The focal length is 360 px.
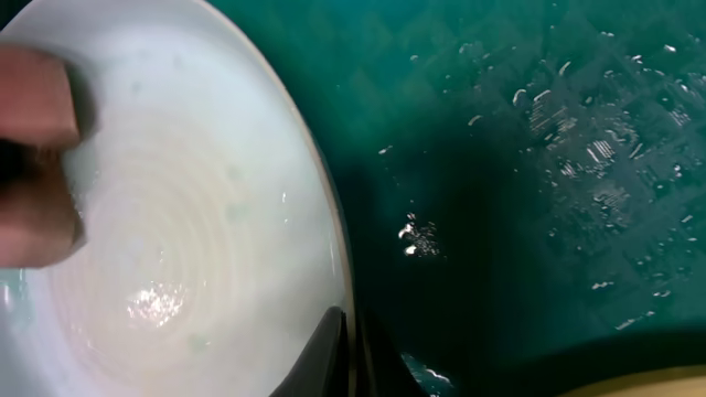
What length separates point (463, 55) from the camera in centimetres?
9.5

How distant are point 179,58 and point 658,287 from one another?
0.150 metres

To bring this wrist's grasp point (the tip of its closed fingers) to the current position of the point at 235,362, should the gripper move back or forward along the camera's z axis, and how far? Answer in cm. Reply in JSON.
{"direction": "forward", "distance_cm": 2.1}

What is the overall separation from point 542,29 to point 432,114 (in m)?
0.033

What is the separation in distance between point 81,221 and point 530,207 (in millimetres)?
156

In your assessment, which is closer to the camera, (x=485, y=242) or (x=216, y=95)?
(x=485, y=242)

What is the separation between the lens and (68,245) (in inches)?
5.35

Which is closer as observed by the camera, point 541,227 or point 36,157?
point 541,227

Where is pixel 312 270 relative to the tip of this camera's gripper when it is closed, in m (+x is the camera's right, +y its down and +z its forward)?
(-0.011, -0.013, 0.011)

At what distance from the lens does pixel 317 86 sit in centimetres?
11.0

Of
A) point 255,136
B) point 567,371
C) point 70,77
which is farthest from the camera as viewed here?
point 70,77

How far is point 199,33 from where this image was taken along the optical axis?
0.115m

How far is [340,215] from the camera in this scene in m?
0.104

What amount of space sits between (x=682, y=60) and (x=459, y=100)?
48 mm

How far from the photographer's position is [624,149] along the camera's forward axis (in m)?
0.084

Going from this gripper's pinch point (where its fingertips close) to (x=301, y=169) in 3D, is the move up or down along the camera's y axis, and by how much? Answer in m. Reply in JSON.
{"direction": "up", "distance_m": 0.043}

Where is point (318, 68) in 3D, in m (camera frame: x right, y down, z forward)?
(-0.010, -0.039, 0.109)

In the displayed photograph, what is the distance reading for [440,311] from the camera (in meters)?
0.099

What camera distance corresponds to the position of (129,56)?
0.403 ft

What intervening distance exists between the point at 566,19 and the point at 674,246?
0.059 meters

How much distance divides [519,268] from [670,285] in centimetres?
3.2

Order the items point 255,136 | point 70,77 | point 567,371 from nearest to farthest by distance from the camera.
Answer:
point 567,371 → point 255,136 → point 70,77

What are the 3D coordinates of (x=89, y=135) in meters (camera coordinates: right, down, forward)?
(-0.099, -0.024, 0.135)

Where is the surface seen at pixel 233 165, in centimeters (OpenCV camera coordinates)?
(-3.7, -1.0, 11.5)

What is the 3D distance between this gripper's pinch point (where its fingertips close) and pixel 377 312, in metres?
0.013

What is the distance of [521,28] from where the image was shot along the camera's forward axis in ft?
0.296
